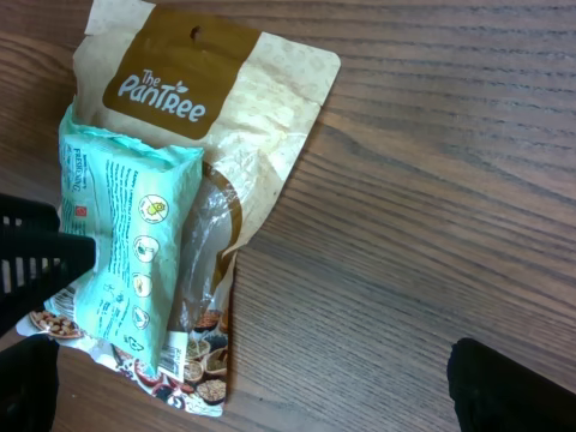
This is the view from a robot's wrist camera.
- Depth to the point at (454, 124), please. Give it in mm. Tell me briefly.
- The range from the camera to the point at (454, 124) is 177 mm.
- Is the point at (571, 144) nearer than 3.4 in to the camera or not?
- nope
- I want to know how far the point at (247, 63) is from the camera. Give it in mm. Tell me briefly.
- The point at (247, 63) is at a depth of 192 mm.
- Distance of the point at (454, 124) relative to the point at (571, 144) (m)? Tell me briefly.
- The distance separating the point at (571, 144) and the point at (454, 124) is roughly 0.04 m.
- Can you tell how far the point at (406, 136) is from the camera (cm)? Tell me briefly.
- In this image, the depth of the point at (406, 136) is roughly 18 cm.
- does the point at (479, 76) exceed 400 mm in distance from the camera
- nope
